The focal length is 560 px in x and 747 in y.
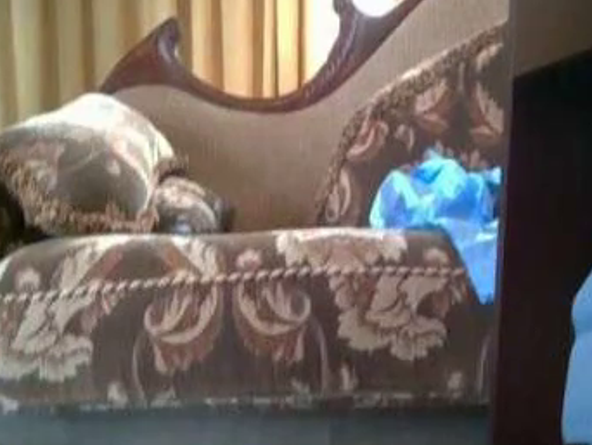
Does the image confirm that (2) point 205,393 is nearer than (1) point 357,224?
Yes

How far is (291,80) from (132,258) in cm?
166.6

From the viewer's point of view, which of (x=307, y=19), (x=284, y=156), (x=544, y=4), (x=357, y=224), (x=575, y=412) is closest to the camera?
(x=575, y=412)

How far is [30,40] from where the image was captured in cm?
270.6

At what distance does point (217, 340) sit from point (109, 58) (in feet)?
6.536

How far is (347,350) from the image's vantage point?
94.4 centimetres

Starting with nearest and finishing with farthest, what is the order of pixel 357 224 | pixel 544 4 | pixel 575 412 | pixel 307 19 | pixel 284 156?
pixel 575 412 → pixel 544 4 → pixel 357 224 → pixel 284 156 → pixel 307 19

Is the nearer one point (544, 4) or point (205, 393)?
point (544, 4)

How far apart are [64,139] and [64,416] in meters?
0.414

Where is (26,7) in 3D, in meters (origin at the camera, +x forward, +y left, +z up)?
(2.691, 1.212, 0.721)

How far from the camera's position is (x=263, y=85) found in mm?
2585

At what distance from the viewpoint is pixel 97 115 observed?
1.415 m

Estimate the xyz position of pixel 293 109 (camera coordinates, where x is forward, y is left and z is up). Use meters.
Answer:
(1.922, 0.005, 0.279)

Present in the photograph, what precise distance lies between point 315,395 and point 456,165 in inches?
27.24

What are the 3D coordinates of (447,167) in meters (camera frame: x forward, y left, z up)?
(1.428, -0.388, 0.105)

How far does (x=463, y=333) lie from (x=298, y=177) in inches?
37.91

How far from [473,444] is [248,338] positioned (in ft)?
1.486

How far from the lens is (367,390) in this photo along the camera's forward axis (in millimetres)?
939

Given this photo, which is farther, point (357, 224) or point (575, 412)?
point (357, 224)

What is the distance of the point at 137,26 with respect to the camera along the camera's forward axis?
2.659 metres

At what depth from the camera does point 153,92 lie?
190.4cm

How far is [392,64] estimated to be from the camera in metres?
1.912

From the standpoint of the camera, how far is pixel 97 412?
103.5cm
